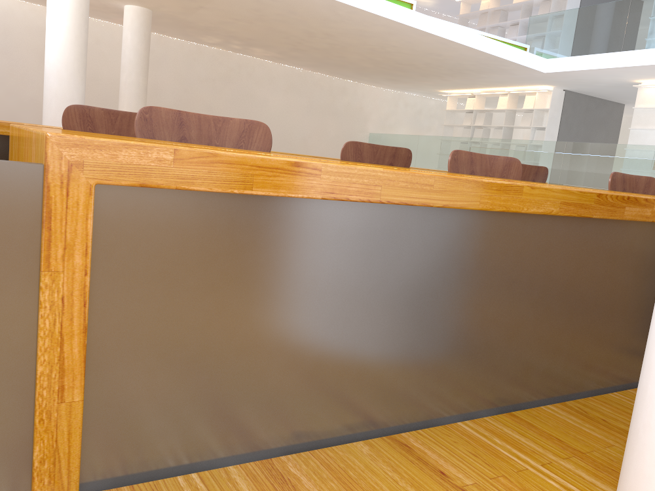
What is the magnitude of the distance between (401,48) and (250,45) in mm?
3081

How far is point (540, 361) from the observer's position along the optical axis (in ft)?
3.56

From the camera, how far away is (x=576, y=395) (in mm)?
1167

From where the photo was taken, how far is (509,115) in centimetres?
1172

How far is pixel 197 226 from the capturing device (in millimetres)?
698

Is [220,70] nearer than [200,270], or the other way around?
[200,270]

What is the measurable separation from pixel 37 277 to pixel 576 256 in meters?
0.90

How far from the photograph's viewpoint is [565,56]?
9189 millimetres

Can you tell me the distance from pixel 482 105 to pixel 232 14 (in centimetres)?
595

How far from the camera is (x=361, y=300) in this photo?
846mm

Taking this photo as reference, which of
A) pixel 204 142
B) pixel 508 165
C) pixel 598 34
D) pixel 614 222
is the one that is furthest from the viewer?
pixel 598 34

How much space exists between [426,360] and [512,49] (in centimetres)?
913

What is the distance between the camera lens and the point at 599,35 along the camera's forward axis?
8.70 metres

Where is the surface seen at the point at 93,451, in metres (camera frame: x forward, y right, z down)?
(0.69, -0.27, 0.24)

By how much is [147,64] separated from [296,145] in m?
4.20

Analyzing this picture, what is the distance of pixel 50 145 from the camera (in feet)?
1.95

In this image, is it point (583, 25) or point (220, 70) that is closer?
point (583, 25)

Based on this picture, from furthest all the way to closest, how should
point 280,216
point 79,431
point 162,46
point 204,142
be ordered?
point 162,46 → point 204,142 → point 280,216 → point 79,431

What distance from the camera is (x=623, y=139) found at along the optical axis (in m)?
13.8

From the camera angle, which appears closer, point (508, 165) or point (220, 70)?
point (508, 165)

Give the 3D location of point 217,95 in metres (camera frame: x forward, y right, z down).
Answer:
(11.74, -2.22, -3.04)

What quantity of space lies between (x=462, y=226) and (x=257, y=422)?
43 centimetres

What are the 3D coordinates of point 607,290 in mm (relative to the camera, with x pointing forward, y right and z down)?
(1153, 557, 91)
